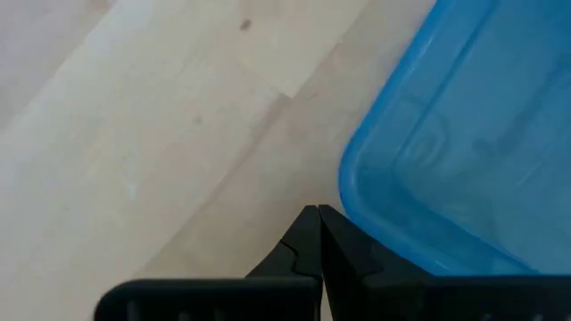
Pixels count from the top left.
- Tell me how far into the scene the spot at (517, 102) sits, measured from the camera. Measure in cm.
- About 12.2 centimeters.
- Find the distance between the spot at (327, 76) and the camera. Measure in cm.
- About 13.3 centimeters.
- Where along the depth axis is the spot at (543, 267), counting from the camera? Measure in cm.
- About 11.5 centimeters.
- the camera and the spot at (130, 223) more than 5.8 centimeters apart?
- Yep.
